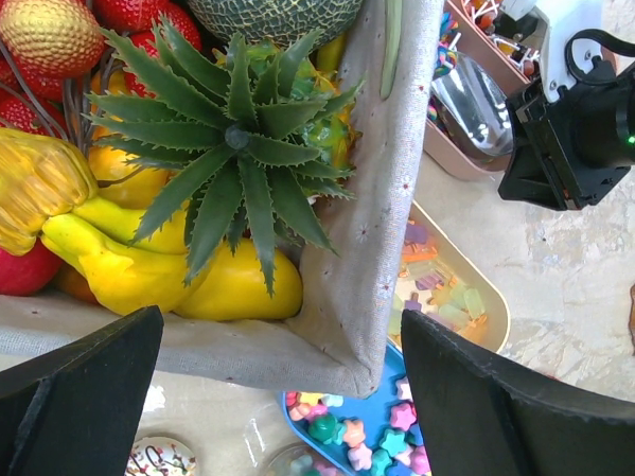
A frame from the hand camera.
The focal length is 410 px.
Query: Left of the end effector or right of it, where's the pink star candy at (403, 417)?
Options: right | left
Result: right
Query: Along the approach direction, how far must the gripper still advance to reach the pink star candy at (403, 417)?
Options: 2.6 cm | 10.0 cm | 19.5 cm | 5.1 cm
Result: 5.1 cm
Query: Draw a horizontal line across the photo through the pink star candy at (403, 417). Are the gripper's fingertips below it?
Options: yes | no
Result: no
